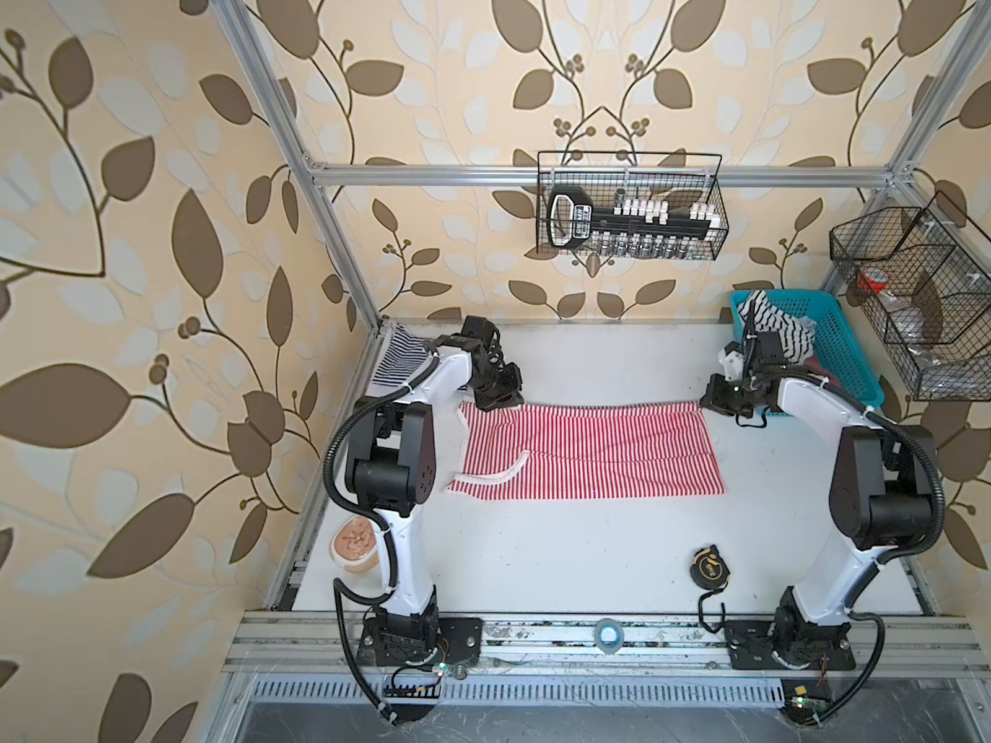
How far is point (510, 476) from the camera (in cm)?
94.6
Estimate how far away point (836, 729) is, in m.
0.687
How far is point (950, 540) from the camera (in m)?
0.822
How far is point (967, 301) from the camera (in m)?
0.735
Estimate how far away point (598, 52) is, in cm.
78.2
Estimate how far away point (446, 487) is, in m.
0.905
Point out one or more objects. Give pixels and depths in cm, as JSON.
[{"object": "aluminium front rail", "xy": [262, 644], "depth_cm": 76.5}, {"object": "black white tool rack", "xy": [628, 226], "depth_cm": 85.1}, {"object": "small tape roll on rail", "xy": [609, 635], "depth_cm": 76.6}, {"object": "red cap plastic bottle", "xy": [902, 311], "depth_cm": 71.5}]
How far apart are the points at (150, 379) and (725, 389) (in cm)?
89.4
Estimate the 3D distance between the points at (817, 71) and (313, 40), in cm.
87.1
